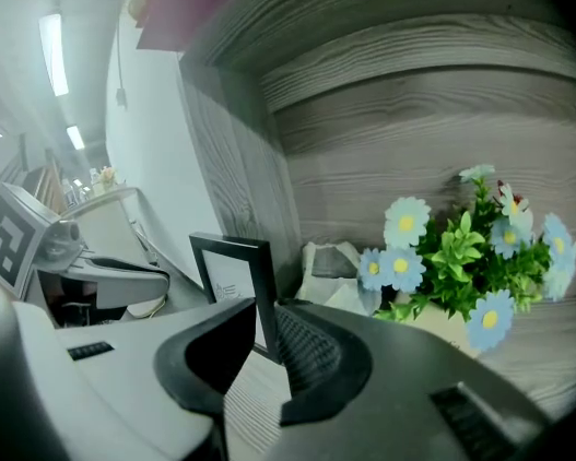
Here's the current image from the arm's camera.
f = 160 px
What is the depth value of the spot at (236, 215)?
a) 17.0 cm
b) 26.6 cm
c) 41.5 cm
a)
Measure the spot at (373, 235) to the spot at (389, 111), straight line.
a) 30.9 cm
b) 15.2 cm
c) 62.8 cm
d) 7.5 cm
b)
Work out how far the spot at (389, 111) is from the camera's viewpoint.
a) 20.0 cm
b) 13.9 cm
b)
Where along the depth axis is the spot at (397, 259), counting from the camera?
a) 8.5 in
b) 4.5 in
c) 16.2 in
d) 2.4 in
b)
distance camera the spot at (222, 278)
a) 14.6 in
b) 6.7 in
b)
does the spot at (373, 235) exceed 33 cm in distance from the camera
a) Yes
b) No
b)
